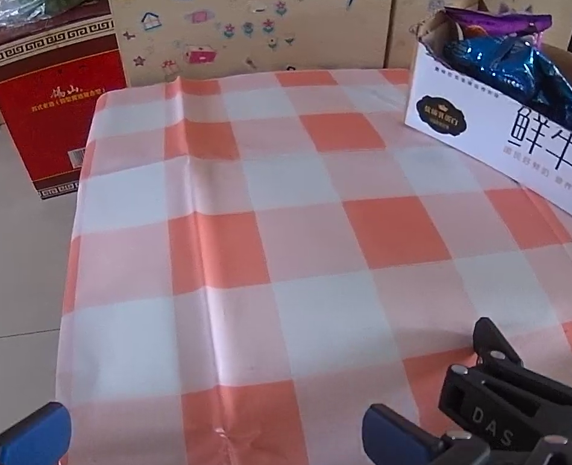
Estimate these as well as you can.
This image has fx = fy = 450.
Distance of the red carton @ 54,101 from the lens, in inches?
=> 22.4
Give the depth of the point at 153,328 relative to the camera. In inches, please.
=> 8.5
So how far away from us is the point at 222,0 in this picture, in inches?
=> 14.7
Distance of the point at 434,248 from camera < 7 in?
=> No.
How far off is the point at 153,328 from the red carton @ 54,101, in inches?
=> 19.8
